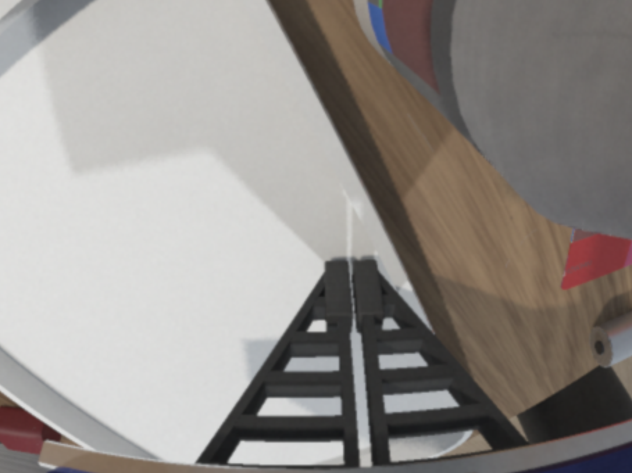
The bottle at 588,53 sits 3 cm from the camera.
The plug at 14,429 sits 16 cm from the camera.
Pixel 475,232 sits 13 cm from the camera.
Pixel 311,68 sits 10 cm from the camera.
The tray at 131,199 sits 11 cm from the camera.
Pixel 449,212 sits 13 cm from the camera.
